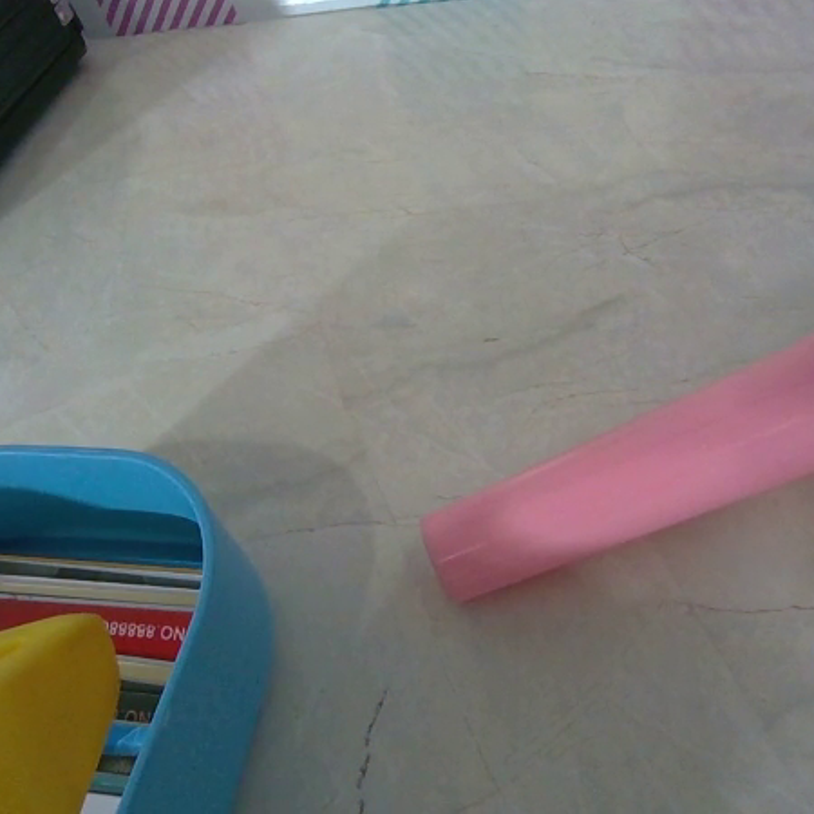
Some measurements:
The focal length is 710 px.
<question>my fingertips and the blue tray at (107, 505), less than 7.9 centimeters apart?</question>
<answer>no</answer>
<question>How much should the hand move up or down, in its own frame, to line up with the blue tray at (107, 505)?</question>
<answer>3.2 centimeters down</answer>
